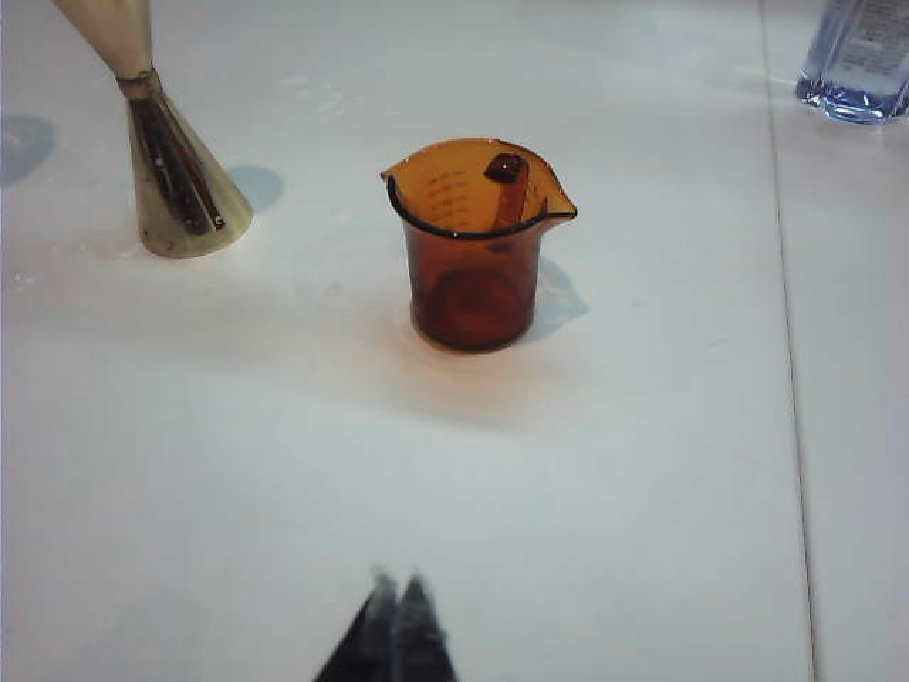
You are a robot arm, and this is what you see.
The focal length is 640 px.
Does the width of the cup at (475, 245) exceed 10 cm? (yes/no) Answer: No
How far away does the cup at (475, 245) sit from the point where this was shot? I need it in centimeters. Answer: 21.2 cm
